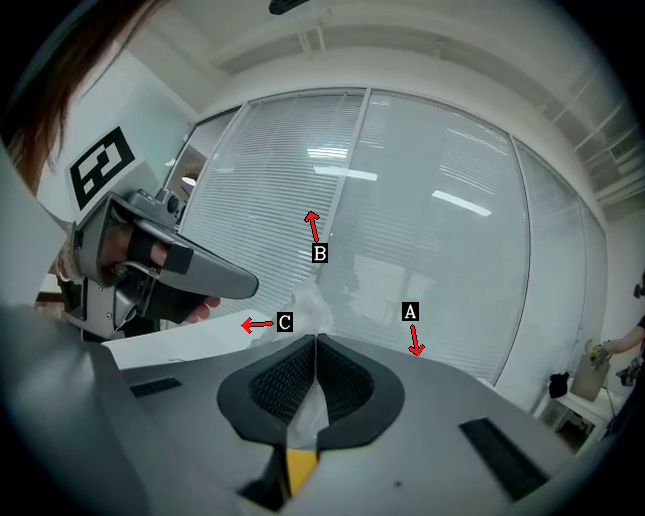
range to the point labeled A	498 millimetres.
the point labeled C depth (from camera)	490 millimetres.
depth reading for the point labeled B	666 millimetres.
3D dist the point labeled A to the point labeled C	688 millimetres.
